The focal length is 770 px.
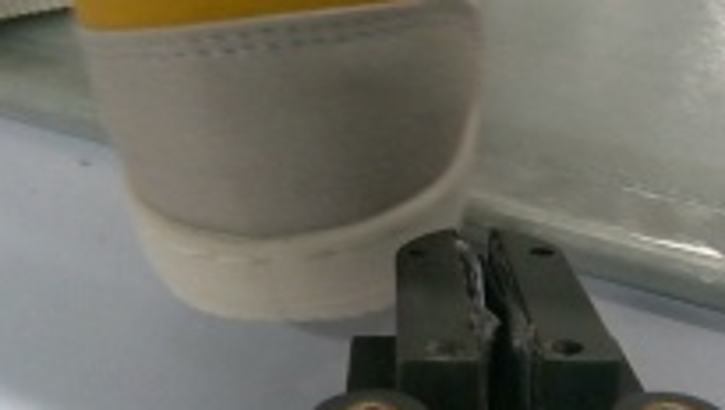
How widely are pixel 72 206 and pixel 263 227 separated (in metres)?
0.091

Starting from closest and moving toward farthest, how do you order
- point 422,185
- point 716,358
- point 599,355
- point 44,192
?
point 599,355
point 422,185
point 716,358
point 44,192

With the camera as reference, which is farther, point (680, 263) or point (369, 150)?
point (680, 263)

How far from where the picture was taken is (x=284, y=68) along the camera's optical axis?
0.105 metres

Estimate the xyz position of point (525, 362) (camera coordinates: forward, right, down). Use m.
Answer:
(0.076, 0.017, 0.016)

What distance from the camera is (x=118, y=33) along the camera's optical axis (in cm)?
10.8

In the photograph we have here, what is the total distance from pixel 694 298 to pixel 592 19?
0.273 ft

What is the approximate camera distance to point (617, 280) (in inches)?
5.73

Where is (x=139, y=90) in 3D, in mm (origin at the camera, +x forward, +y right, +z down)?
(111, -31, -16)

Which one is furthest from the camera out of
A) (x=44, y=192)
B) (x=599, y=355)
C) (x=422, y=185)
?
(x=44, y=192)

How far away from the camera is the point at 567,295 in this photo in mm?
86

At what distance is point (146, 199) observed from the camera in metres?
0.118

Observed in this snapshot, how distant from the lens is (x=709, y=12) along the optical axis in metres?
0.190

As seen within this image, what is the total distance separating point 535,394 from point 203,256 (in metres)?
0.050

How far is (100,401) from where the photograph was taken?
14.3 cm

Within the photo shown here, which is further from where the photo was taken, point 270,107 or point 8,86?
point 8,86

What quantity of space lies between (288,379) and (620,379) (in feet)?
0.259

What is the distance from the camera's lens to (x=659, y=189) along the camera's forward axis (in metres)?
0.157

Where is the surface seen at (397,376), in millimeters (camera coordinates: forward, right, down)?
(75, 4, 17)

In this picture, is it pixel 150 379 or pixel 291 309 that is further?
pixel 150 379

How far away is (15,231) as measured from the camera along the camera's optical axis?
172 mm

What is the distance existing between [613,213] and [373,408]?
9.7cm
